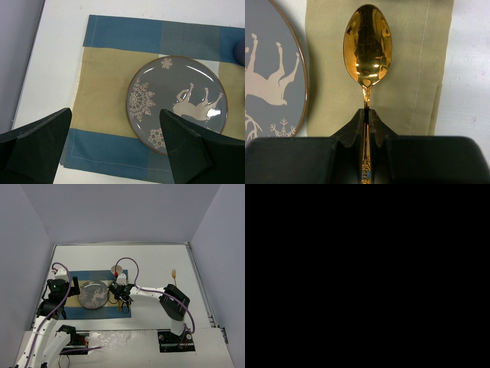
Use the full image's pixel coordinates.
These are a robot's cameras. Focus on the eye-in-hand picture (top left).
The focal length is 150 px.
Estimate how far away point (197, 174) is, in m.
0.077
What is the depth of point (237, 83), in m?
0.328
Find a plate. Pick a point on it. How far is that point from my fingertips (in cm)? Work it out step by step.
Where the fingertips would meet: at (115, 111), depth ≈ 14.9 cm
Plate: at (176, 99), depth ≈ 32.7 cm
Ahead = object depth - fingertip depth = 32.7 - 14.9 = 17.8 cm
Right of the fingertips ≈ 12.7 cm
Down from the fingertips ≈ -0.5 cm
Distance = √(ahead² + right² + down²) = √(17.8² + 12.7² + (-0.5)²) = 21.9 cm
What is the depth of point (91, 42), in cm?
36.3
